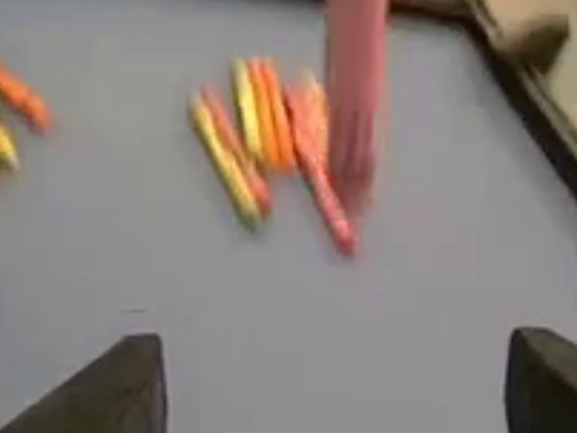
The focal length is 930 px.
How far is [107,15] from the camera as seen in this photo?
0.528 m

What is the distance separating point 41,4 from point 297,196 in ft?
0.601

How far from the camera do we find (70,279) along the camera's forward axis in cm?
37.3

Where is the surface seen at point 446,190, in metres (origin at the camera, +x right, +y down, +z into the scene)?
(0.085, -0.014, 0.513)

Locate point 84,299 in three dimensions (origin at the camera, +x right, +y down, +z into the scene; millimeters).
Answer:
(-81, 33, 367)

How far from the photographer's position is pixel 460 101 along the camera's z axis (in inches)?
23.36

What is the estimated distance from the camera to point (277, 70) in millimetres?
544

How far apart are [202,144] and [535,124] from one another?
0.762 feet

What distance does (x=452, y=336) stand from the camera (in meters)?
0.426

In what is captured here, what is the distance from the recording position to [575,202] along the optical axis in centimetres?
55.1

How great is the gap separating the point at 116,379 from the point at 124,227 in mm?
320

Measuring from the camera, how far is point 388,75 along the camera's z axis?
0.588 m

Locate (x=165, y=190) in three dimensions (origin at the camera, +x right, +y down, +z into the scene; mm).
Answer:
(-58, -12, 432)

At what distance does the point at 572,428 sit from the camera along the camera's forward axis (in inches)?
3.48

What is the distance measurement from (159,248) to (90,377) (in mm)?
315

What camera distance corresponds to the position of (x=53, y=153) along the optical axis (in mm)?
424

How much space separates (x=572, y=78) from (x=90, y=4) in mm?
2446

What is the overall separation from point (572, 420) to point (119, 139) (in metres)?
0.381
